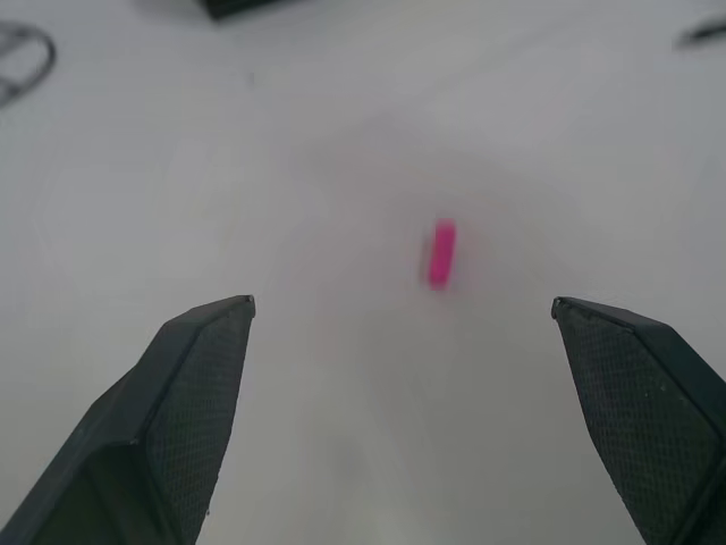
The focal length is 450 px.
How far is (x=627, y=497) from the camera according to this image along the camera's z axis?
7.3 centimetres

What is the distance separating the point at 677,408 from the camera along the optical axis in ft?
0.207

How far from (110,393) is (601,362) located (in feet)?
0.272

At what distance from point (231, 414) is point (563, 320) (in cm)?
7.2

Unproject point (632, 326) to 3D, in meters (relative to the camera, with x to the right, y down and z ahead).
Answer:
(0.046, 0.009, 0.075)

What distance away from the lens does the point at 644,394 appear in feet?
0.232

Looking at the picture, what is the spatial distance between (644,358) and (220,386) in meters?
0.071

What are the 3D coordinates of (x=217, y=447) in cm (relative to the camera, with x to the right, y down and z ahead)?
(-2.6, 3.0, 7.8)

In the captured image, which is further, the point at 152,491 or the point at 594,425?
the point at 594,425

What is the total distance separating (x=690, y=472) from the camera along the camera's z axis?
0.060m

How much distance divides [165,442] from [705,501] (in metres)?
0.074

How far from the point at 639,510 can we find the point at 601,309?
3.6cm

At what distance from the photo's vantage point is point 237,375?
0.092 meters

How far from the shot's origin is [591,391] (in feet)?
0.283

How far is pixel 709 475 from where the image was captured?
0.060m

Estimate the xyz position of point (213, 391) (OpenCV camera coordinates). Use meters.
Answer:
(-0.026, 0.020, 0.077)

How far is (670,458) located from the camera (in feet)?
0.211

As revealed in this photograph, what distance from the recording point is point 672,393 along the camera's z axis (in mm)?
64
